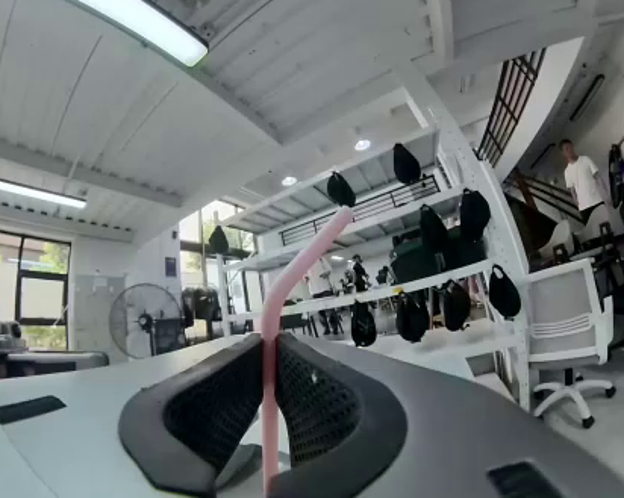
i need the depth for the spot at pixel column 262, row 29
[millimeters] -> 1233mm
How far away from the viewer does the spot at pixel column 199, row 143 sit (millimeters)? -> 2173mm
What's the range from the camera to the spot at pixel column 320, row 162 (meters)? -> 4.735m
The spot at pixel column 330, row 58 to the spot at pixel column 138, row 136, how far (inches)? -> 82.1in
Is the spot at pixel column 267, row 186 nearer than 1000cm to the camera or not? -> yes
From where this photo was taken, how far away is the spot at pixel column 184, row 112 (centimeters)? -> 171.7cm
